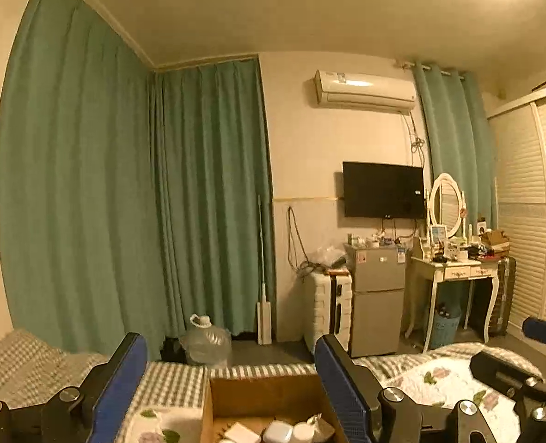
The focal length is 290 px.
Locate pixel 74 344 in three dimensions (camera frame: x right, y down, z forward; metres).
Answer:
(-0.913, 0.553, 0.993)

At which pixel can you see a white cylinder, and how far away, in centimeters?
[298, 442], 30.9 centimeters

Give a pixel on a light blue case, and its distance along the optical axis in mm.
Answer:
[277, 433], 382 mm

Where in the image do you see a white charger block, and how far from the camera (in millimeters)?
(241, 435), 370 millimeters

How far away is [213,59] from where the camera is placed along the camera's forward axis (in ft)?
7.451

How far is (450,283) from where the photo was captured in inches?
82.49

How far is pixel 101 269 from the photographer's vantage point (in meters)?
1.282

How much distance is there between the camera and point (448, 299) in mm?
2077

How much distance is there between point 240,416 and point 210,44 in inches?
98.36

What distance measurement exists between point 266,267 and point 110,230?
125.9 centimetres

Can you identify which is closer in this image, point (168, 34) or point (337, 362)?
point (337, 362)

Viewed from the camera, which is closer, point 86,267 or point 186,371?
point 186,371

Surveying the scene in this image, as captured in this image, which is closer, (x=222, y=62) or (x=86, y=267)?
(x=86, y=267)

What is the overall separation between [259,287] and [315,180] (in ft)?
3.200

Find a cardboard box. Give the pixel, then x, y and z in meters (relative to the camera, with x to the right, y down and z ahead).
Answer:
[263, 393], at (-0.008, 0.295, 0.427)

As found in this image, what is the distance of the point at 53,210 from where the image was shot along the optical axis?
3.152 ft

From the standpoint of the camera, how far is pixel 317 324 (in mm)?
1810

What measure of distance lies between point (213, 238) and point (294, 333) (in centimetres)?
103.8

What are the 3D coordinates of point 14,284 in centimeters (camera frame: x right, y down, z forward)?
(-89.9, 18.9, 67.0)

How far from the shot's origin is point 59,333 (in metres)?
0.891

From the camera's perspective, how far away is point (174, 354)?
1.847m
